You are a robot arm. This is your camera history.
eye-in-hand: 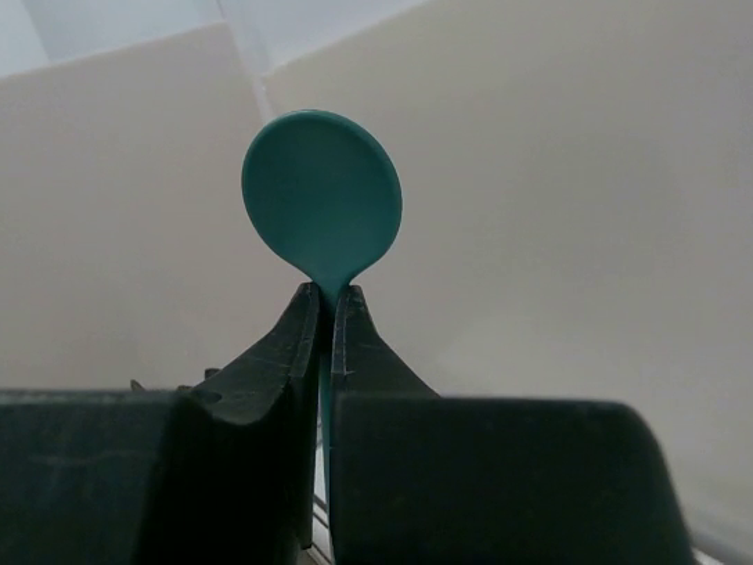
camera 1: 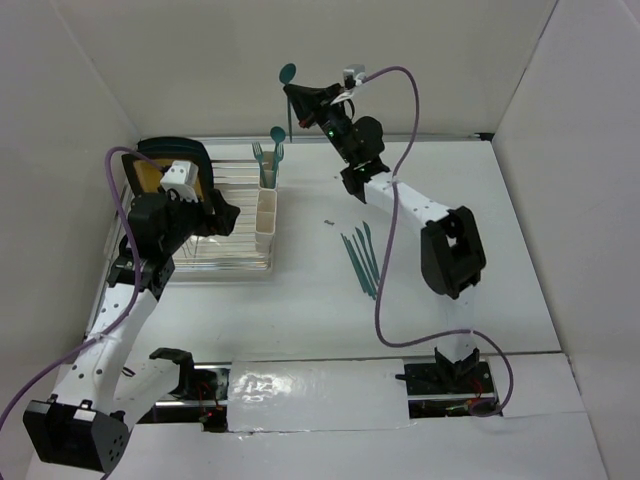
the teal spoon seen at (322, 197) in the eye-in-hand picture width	4.4 centimeters
